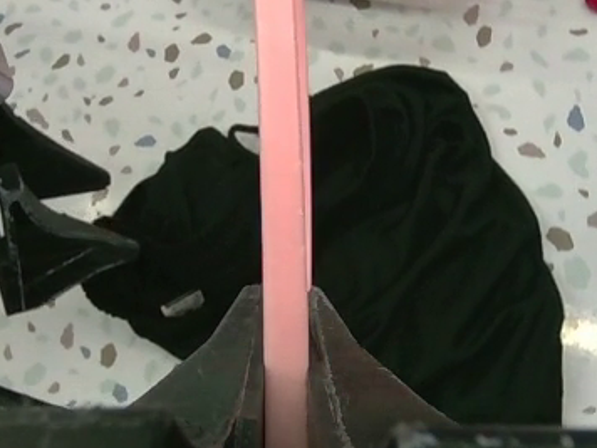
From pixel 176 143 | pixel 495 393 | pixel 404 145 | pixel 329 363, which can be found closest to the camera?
pixel 329 363

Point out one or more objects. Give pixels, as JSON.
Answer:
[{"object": "hanger", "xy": [280, 61]}]

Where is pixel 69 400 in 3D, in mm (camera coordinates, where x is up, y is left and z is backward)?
(-142, 184, -528)

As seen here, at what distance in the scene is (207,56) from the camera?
1.960 ft

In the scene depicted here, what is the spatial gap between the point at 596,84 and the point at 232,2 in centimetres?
32.4

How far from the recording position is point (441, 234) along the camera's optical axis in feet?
1.542

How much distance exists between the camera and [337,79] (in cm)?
56.7

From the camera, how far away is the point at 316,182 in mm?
506

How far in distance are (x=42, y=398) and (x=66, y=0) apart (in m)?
0.380

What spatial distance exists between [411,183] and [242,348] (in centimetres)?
40.8

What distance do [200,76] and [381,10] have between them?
17.1cm

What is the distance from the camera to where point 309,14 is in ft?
1.940

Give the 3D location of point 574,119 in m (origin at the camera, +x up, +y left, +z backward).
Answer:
(0.082, -0.218, -0.521)

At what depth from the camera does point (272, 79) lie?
0.343 feet

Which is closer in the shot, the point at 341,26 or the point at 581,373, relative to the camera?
the point at 581,373

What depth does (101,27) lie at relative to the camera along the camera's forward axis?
2.059 feet

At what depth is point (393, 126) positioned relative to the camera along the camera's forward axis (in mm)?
509

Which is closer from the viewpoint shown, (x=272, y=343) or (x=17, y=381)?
(x=272, y=343)
